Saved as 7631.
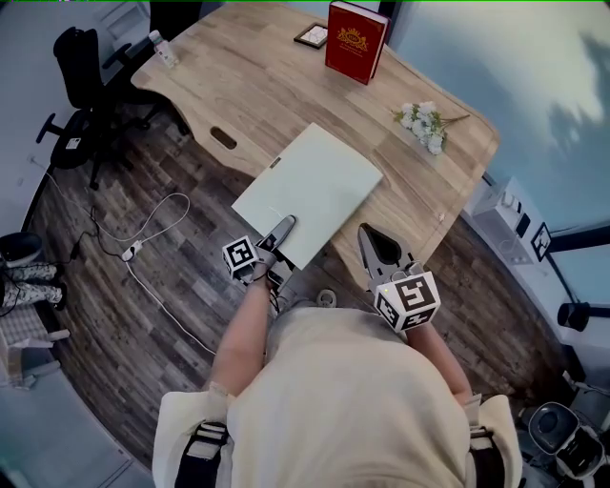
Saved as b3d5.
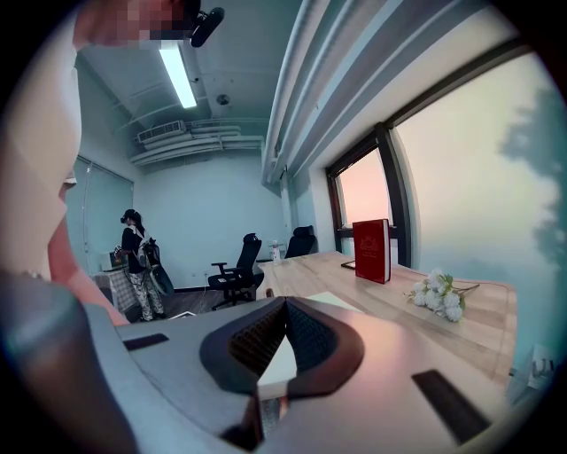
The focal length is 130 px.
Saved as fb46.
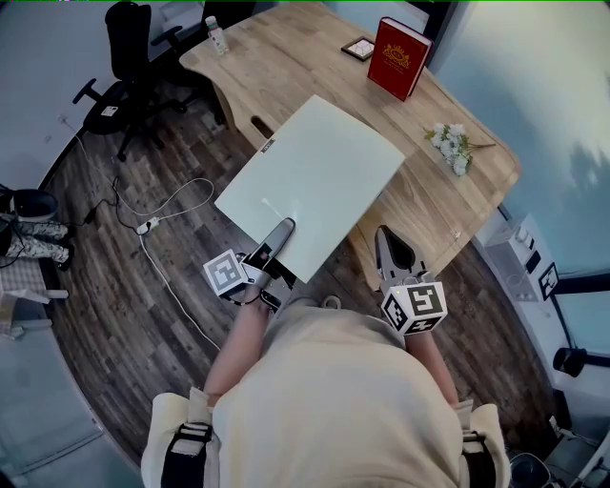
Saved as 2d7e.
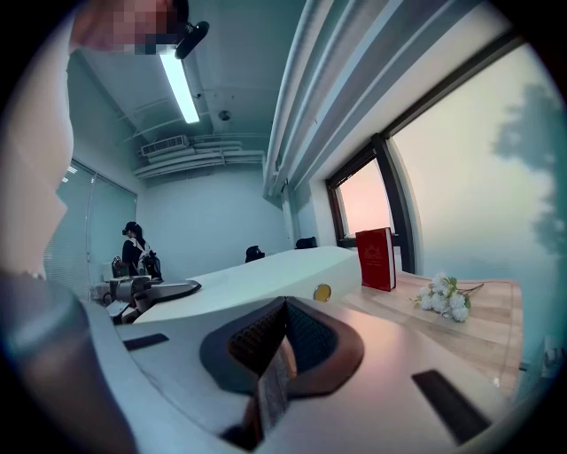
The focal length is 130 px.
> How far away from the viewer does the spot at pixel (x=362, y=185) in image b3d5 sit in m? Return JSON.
{"answer_m": 1.22}
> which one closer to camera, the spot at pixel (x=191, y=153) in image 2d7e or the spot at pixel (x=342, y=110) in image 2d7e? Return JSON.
{"answer": "spot at pixel (x=342, y=110) in image 2d7e"}
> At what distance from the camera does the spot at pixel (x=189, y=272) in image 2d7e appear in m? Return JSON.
{"answer_m": 2.09}
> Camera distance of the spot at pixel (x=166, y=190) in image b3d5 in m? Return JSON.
{"answer_m": 2.08}
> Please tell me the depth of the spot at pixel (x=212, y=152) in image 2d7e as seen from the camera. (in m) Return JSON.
{"answer_m": 2.04}
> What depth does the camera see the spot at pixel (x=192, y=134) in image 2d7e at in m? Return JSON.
{"answer_m": 1.92}
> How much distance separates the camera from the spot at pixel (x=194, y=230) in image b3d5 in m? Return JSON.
{"answer_m": 2.18}
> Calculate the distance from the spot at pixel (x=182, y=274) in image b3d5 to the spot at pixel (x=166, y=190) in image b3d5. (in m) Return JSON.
{"answer_m": 1.68}
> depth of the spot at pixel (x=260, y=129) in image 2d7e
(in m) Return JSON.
{"answer_m": 2.25}
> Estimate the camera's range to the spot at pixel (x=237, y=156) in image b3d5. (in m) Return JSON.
{"answer_m": 2.39}
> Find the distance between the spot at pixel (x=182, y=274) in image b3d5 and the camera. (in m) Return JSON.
{"answer_m": 2.10}
